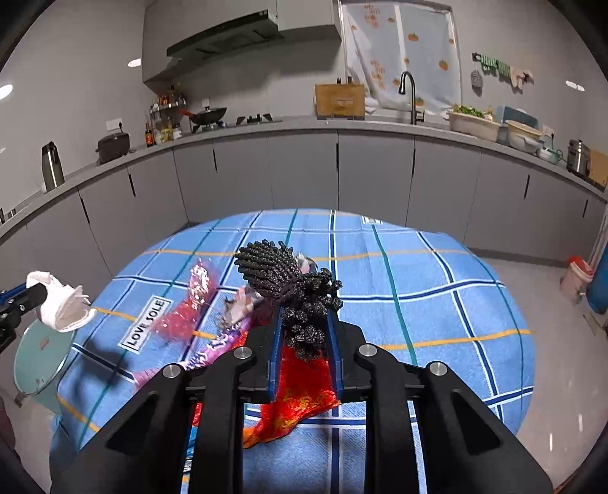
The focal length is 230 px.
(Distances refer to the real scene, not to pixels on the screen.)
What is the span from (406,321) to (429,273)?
88 mm

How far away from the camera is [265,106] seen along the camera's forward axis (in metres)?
1.69

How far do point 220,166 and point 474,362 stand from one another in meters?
1.65

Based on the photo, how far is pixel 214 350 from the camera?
20.0 centimetres

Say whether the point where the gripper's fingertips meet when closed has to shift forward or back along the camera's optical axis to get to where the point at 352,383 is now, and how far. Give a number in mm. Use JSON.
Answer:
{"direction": "back", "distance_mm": 65}

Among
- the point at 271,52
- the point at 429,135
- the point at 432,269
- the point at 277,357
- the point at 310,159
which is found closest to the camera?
the point at 277,357

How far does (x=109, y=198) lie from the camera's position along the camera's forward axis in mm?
1058

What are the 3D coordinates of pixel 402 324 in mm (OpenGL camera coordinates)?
(113, -84, -234)

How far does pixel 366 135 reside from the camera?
1132 mm

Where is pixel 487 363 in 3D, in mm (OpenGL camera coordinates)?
(188, -116, -159)

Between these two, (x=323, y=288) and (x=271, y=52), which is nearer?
(x=323, y=288)

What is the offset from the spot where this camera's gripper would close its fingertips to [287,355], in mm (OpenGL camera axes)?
(-11, -42, -30)

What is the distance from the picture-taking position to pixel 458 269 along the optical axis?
269 mm

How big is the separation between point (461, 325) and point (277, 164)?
135.0 centimetres

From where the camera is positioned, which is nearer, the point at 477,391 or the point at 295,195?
the point at 477,391

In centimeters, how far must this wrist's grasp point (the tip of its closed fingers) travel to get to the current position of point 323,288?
1.9

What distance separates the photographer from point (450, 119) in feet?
3.60

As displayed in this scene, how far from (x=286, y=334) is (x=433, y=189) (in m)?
1.36

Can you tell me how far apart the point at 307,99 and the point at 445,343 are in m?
1.89

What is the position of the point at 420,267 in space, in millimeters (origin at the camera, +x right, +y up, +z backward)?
(167, -26, -298)

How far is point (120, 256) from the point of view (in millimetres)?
1207

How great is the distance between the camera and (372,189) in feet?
4.21

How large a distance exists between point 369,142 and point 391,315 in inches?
45.06

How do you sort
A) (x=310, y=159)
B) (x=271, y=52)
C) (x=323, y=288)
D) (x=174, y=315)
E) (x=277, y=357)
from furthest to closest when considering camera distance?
(x=271, y=52) → (x=310, y=159) → (x=174, y=315) → (x=323, y=288) → (x=277, y=357)

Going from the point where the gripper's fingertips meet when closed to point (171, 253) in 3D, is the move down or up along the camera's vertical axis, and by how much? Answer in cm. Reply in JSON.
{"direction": "up", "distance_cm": 2.9}

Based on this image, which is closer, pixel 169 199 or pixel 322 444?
pixel 322 444

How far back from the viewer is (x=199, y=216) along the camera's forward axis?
177.4cm
